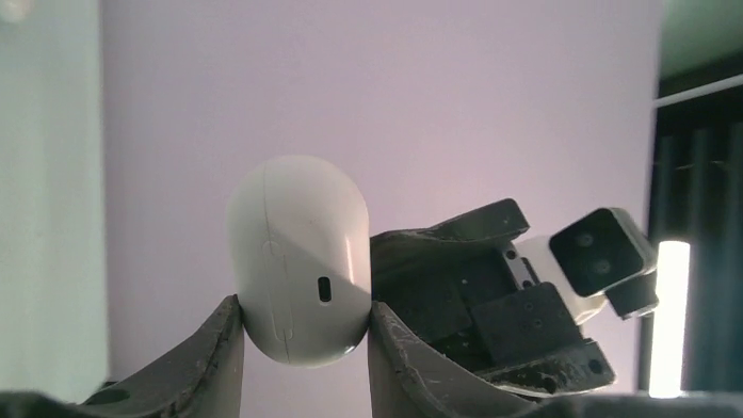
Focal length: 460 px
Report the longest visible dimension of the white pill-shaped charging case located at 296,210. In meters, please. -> 0.06 metres
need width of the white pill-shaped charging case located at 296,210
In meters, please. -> 0.04 metres
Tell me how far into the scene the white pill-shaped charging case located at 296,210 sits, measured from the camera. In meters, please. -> 0.12 metres
